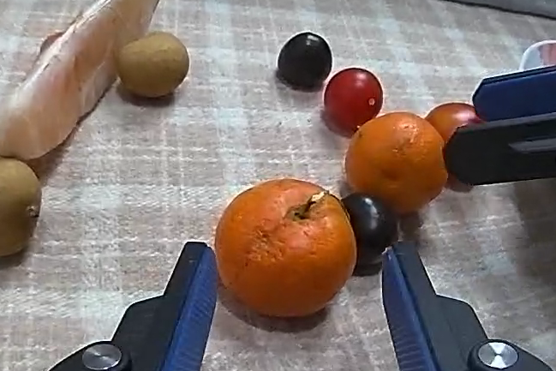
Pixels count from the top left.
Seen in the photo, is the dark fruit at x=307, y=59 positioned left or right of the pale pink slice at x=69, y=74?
Right
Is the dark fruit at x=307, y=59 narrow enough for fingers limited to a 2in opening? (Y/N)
Y
